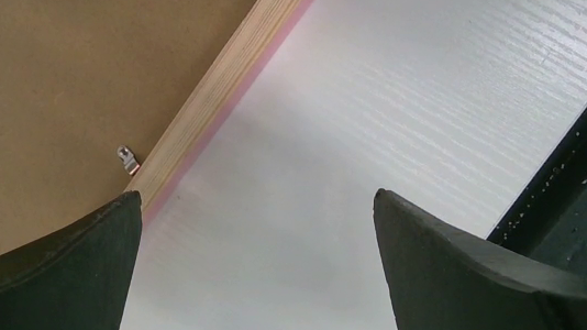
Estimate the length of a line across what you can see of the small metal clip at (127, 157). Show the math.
Physical span ≈ 1.6 cm
Endpoints: (120, 146), (135, 171)
Span in the image = √((135 - 120)² + (171 - 146)²) = 29 px
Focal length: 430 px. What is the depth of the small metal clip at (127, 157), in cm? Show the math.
Distance = focal length · physical span / span in the image = 430 · 1.6 / 29 = 23.7 cm
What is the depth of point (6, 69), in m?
0.235
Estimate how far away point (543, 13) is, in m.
0.172
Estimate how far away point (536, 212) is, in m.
0.185
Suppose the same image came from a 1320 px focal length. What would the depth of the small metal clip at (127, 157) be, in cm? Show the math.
Distance = focal length · physical span / span in the image = 1320 · 1.6 / 29 = 72.8 cm
